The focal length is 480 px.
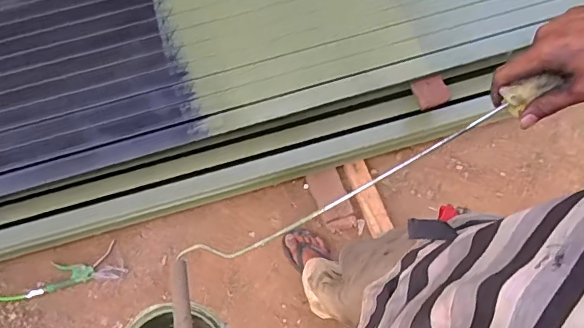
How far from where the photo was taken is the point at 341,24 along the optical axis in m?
1.411

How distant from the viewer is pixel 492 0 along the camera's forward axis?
4.823 ft

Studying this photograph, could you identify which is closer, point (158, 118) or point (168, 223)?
point (158, 118)

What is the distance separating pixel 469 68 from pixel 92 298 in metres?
1.247

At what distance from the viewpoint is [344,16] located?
4.649ft

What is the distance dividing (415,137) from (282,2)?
1.858ft

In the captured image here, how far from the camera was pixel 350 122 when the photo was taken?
1423 mm

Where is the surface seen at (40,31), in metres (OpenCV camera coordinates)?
(-0.765, -0.403, 1.436)

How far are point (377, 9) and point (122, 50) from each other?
2.429 feet

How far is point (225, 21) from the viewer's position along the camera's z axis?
142.4 centimetres

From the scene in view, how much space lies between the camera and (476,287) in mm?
350

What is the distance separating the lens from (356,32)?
55.58 inches

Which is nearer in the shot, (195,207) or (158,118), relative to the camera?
(158,118)

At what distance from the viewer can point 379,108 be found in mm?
1418

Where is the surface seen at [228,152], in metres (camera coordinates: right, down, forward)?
(-0.184, -0.035, 1.399)

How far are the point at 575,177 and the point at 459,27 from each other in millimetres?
596

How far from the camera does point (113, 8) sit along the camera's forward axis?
1438mm

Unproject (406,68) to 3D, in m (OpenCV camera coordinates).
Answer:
(0.322, -0.270, 1.387)

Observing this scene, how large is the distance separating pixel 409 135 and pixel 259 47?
20.13 inches

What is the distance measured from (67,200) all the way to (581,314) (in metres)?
1.396
